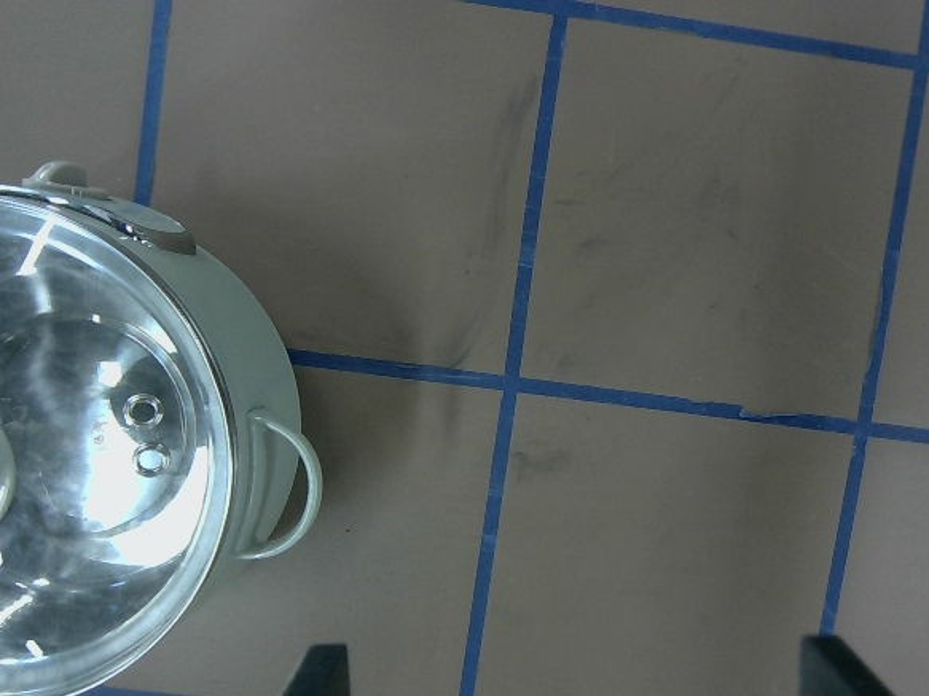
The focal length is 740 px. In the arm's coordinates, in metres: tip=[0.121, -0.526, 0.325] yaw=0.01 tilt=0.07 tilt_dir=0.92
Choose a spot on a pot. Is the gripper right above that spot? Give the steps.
Pot: pixel (153, 445)
Going straight down, the gripper lands at: (512, 453)
Gap right in the image: about -0.196 m
Gap up in the image: about 0.018 m
Image right, in the arm's axes = (cos(yaw), sin(yaw)) = (cos(0.01), sin(0.01)) = (1.000, 0.010)
Image up, in the arm's axes = (-sin(yaw), cos(yaw)) = (-0.010, 1.000)
Move = gap right * image right + gap up * image up = -0.196 * (1.000, 0.010) + 0.018 * (-0.010, 1.000) = (-0.196, 0.016) m
Goal = tip + move = (0.121, -0.526) + (-0.196, 0.016) = (-0.075, -0.510) m
Length of the move = sqrt((-0.196)^2 + 0.016^2) = 0.197 m
Lined up (within 0.02 m)? 0.197 >= 0.02, so no
